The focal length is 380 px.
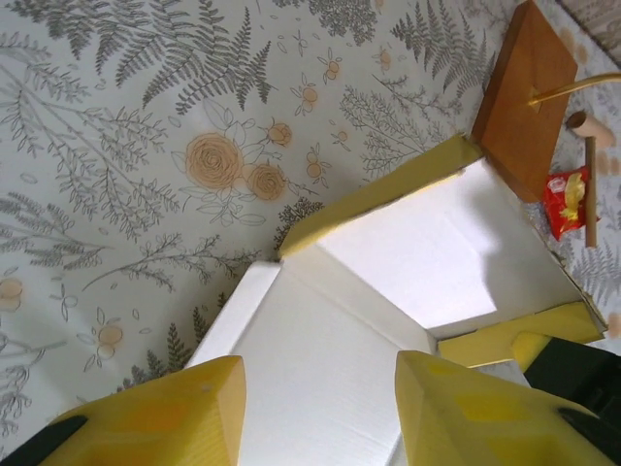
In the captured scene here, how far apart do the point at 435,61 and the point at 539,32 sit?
0.571 ft

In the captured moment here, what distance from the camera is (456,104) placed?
0.395 metres

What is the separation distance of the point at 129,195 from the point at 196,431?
0.684 feet

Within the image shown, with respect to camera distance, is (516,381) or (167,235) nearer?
(167,235)

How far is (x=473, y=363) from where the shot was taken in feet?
1.086

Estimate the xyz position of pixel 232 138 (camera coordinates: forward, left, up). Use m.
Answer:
(0.272, 0.059, 0.068)

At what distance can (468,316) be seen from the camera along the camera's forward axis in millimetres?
318

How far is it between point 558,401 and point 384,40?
353 mm

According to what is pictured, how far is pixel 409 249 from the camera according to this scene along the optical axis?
264 mm

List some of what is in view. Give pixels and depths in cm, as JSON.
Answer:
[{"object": "box", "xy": [320, 349], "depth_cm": 28.7}]

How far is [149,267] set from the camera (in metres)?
0.241

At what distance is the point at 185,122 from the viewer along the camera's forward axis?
0.839 ft

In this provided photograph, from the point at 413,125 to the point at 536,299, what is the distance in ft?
0.616

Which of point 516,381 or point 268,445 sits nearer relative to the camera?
point 268,445

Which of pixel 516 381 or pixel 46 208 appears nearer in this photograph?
pixel 46 208

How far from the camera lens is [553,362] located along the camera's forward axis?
0.265 m

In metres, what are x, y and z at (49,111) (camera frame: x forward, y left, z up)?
(0.217, 0.154, 0.071)

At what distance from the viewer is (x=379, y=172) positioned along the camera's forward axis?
33.9 cm
